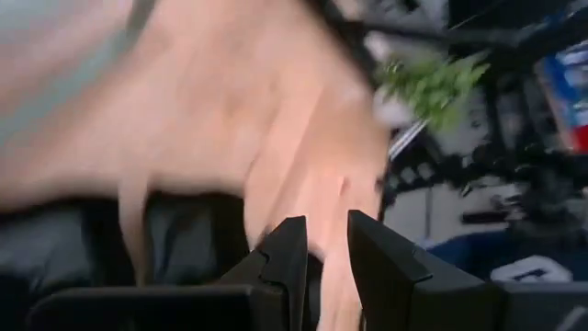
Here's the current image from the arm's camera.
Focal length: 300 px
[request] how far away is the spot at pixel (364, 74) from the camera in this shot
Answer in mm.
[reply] Around 592 millimetres
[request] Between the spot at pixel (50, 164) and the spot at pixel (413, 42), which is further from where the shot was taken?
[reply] The spot at pixel (413, 42)
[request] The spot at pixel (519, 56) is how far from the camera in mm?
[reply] Around 504 millimetres
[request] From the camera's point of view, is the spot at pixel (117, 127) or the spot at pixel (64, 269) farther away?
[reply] The spot at pixel (117, 127)
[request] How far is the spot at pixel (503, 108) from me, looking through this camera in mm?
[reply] Around 714 millimetres
